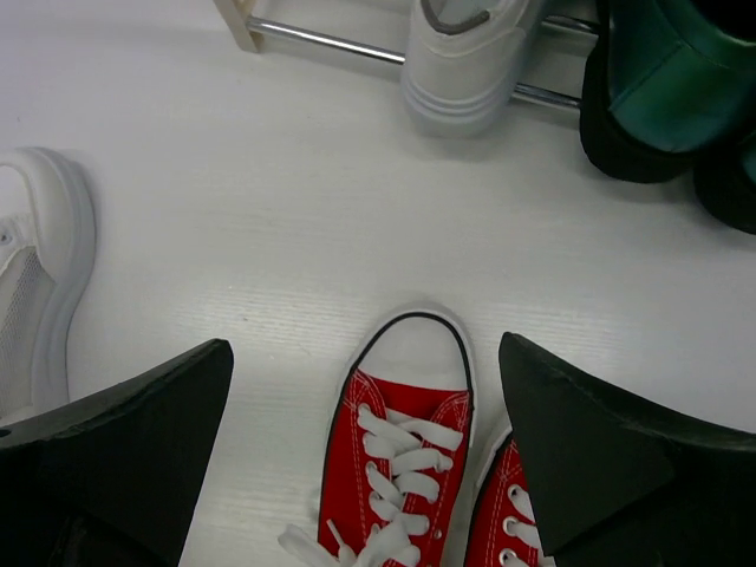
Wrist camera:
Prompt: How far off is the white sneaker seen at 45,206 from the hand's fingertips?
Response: ~0.287 meters

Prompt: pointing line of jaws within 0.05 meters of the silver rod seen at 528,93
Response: no

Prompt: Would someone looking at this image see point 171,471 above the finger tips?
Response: no

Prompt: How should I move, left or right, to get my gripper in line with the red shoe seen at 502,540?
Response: right

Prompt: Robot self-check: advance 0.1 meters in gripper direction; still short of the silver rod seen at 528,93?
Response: yes

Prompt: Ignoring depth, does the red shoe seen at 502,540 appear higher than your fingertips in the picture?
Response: no

